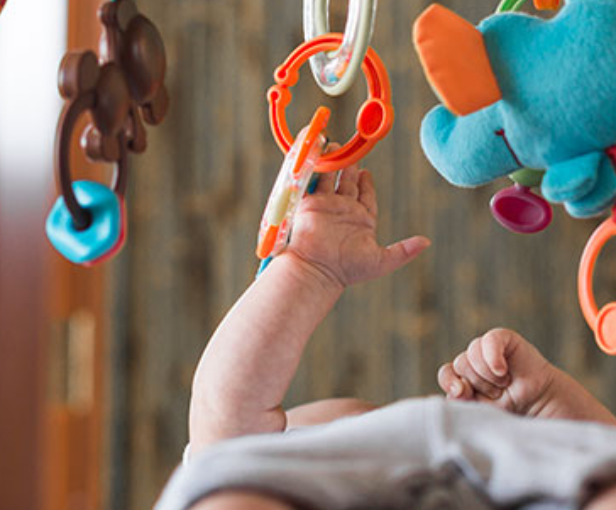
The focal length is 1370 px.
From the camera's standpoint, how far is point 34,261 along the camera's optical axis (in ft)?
6.69

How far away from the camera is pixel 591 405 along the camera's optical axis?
2.36 ft

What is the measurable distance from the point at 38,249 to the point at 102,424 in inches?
11.5

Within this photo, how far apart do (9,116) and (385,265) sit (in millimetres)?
1659

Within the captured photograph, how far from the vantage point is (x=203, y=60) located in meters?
1.95

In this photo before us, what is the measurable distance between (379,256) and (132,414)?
1253mm

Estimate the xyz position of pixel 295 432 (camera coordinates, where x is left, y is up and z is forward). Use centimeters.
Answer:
(1, -7, 58)

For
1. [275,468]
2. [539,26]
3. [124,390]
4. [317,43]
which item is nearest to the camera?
[275,468]

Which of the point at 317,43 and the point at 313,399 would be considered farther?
the point at 313,399

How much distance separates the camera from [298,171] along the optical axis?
700 millimetres

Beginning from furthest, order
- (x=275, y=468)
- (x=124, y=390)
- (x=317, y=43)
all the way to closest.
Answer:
(x=124, y=390) → (x=317, y=43) → (x=275, y=468)

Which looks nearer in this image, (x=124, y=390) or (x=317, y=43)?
(x=317, y=43)

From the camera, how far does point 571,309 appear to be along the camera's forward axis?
206 cm

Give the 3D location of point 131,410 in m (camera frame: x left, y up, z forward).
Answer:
(0.24, -0.21, 1.92)

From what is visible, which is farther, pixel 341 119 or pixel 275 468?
pixel 341 119

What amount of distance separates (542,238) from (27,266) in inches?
30.4

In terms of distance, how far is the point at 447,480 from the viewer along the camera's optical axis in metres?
0.57

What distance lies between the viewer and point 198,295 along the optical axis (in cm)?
194

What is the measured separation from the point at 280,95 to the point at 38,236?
135 cm

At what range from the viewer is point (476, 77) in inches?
23.8

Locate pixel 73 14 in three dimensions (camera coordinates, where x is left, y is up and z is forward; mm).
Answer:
(326, 335, 1918)

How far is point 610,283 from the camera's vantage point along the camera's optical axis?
82.4 inches

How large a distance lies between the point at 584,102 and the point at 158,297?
1.36m
